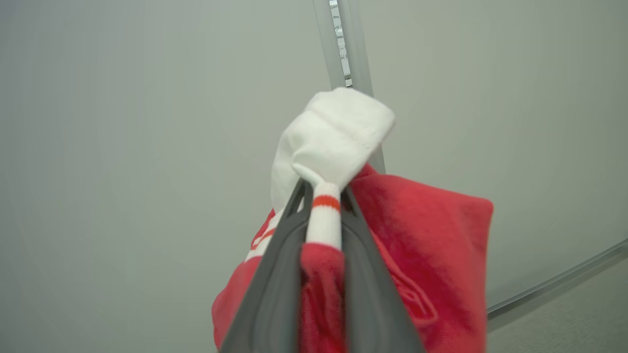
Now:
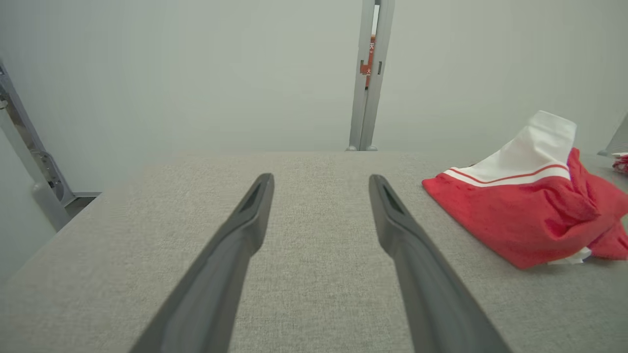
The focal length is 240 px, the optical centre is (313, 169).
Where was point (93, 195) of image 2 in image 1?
out of view
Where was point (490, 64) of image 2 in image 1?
[516, 173]
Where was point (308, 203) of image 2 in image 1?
out of view
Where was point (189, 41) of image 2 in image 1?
[157, 253]
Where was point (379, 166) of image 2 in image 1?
out of view
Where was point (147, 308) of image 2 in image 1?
out of view
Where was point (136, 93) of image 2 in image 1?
[99, 326]
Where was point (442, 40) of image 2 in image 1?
[456, 167]
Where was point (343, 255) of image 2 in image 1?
out of view
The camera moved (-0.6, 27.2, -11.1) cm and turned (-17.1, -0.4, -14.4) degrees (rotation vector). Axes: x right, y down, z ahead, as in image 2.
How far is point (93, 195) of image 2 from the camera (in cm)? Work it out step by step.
Same point in image 1: out of view, so can't triangulate
Depth ≈ 80.4 cm
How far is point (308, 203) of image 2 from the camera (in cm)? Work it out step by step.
Same point in image 1: out of view, so can't triangulate
Depth ≈ 31.3 cm
